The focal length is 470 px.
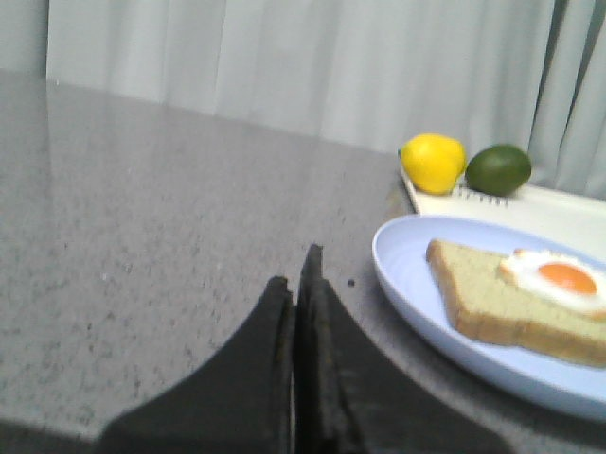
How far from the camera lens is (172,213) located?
15.71 inches

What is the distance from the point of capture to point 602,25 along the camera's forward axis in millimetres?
688

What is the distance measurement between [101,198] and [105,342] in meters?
0.193

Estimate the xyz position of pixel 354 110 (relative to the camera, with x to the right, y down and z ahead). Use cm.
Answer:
(8.3, -15.9, 75.9)

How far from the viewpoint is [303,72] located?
0.742m

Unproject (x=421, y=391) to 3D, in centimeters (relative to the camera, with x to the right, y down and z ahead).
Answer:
(1.7, 2.6, 6.8)

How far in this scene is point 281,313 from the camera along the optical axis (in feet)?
0.323

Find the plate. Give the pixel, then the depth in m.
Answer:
(417, 285), 0.350 m

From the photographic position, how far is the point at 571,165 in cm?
75.9

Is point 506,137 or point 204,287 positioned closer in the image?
point 204,287

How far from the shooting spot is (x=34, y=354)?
0.223 m

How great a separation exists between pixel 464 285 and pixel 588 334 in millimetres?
76

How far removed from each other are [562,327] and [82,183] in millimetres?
394

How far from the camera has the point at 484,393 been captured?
0.843 feet

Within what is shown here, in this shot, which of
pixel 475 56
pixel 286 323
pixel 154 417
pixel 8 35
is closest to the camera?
pixel 154 417

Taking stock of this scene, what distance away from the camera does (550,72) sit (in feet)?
2.322

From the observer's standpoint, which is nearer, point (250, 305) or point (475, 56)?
point (250, 305)
